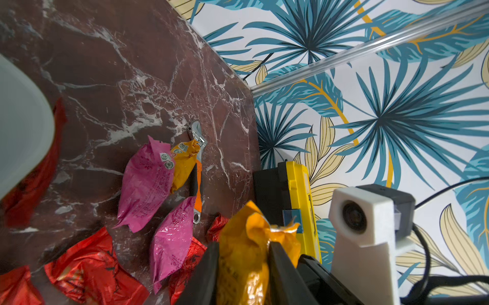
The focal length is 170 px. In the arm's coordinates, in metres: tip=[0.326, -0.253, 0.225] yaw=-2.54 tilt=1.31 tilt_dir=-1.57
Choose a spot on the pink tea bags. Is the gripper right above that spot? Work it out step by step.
Pink tea bags: pixel (148, 182)
Going straight down, the gripper lands at: (61, 245)
Gap right in the image: about 0.051 m
Gap up in the image: about 0.071 m
Image right, in the arm's axes = (cos(yaw), sin(yaw)) = (cos(-2.54), sin(-2.54)) = (-0.824, -0.566)
Image up, in the arm's axes = (-sin(yaw), cos(yaw)) = (0.566, -0.824)
Move = gap right * image right + gap up * image up = 0.051 * (-0.824, -0.566) + 0.071 * (0.566, -0.824) = (-0.002, -0.087) m
New position = tip + move = (0.326, -0.253) + (-0.002, -0.087) = (0.324, -0.340) m
Length of the move = sqrt((-0.002)^2 + (-0.087)^2) = 0.087 m
Lined up (within 0.02 m)? 0.087 >= 0.02, so no
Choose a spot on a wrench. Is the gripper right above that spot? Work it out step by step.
Wrench: pixel (198, 184)
Going straight down, the gripper lands at: (61, 245)
Gap right in the image: about 0.173 m
Gap up in the image: about 0.100 m
Image right, in the arm's axes = (cos(yaw), sin(yaw)) = (cos(-2.54), sin(-2.54)) = (-0.824, -0.566)
Image up, in the arm's axes = (-sin(yaw), cos(yaw)) = (0.566, -0.824)
Move = gap right * image right + gap up * image up = 0.173 * (-0.824, -0.566) + 0.100 * (0.566, -0.824) = (-0.086, -0.180) m
New position = tip + move = (0.326, -0.253) + (-0.086, -0.180) = (0.240, -0.433) m
Length of the move = sqrt((-0.086)^2 + (-0.180)^2) = 0.199 m
Lined up (within 0.02 m)? 0.199 >= 0.02, so no
